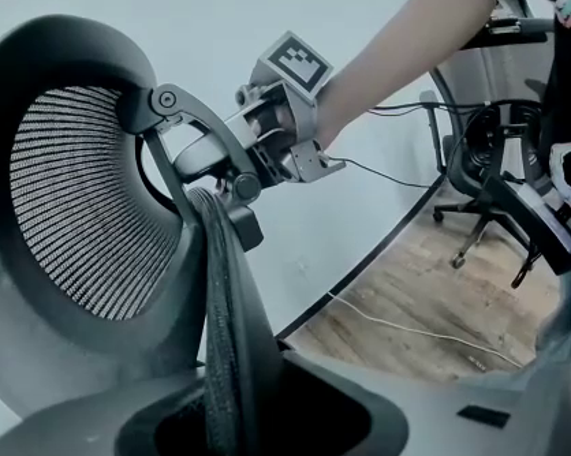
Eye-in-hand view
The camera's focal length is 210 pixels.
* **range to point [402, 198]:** 1213mm
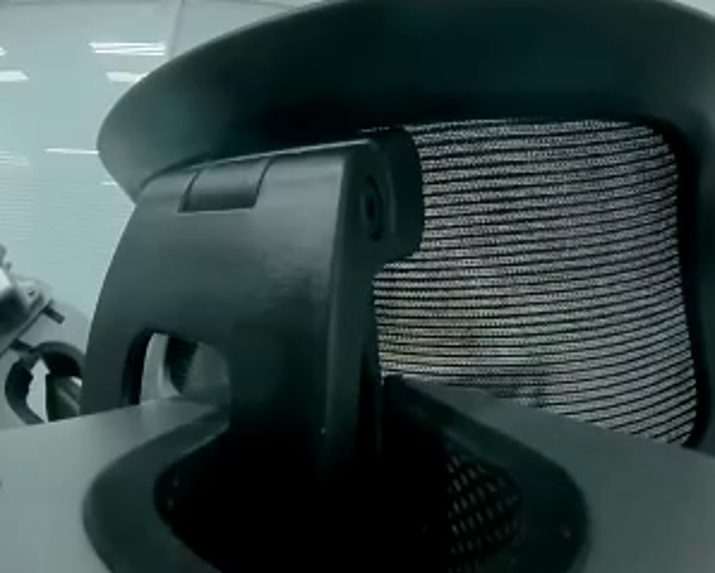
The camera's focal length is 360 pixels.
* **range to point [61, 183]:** 1263mm
